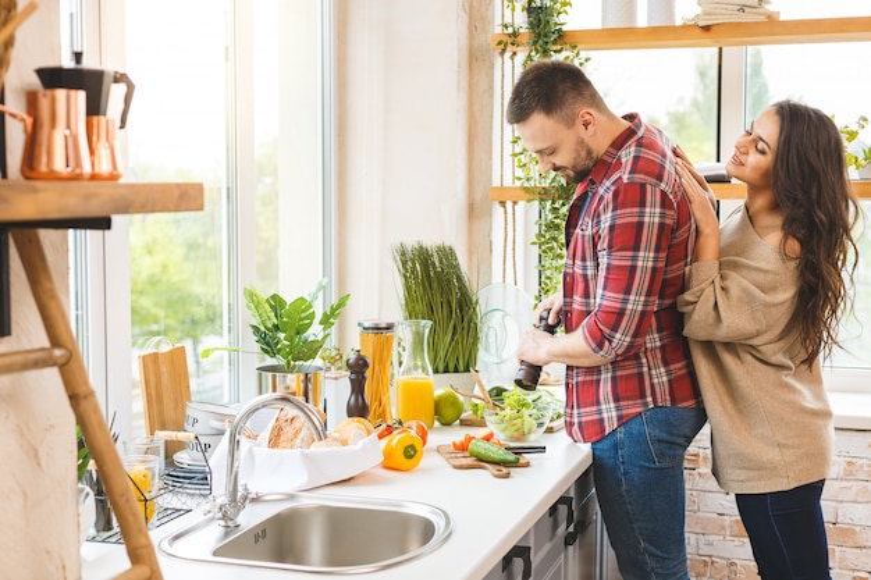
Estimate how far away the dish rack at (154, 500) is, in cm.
225.2
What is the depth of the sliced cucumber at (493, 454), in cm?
248.8
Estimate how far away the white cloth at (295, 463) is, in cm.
225.2
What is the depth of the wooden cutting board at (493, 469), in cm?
248.4
